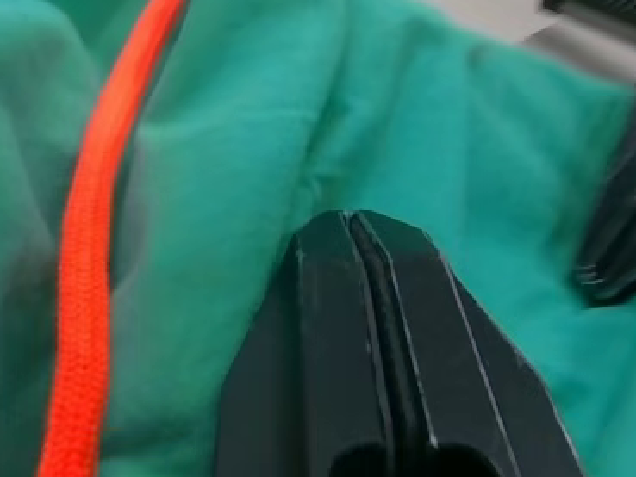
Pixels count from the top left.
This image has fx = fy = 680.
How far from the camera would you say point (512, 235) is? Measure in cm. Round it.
12 cm.
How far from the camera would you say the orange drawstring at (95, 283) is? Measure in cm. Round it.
8 cm.
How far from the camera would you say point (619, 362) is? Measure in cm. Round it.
10 cm.
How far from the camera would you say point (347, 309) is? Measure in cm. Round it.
7 cm.
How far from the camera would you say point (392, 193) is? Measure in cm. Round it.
10 cm.
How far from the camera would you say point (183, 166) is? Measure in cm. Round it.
8 cm.
